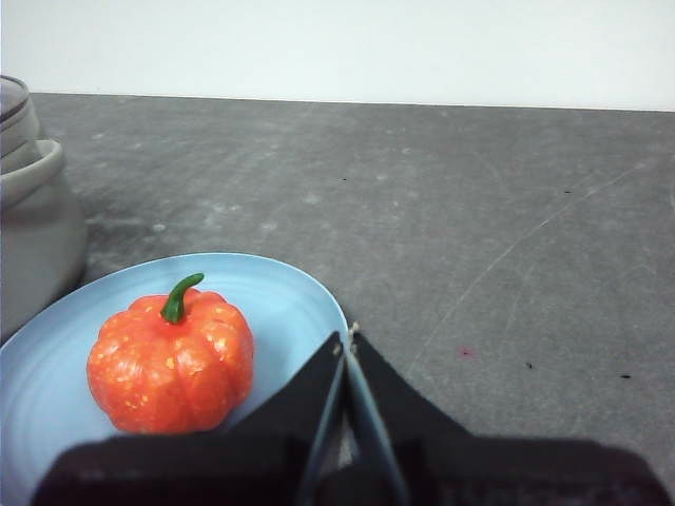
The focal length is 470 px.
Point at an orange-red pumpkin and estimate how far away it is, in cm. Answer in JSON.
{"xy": [170, 362], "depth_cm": 21.9}
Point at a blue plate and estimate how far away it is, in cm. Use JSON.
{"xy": [42, 357], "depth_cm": 29.0}
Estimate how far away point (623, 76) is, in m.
0.646
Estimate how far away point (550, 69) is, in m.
0.665
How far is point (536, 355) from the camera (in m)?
0.289
